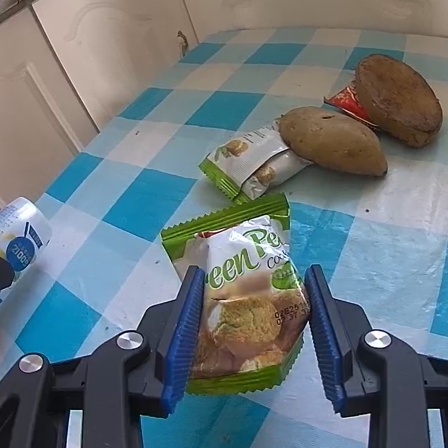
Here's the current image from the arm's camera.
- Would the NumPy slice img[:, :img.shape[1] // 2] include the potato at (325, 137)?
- no
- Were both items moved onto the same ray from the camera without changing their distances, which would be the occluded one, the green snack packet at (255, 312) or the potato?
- the potato
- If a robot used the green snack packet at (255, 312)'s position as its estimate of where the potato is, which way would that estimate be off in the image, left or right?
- left
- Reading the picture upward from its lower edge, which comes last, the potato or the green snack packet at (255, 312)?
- the potato
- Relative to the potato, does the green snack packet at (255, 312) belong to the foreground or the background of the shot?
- the foreground
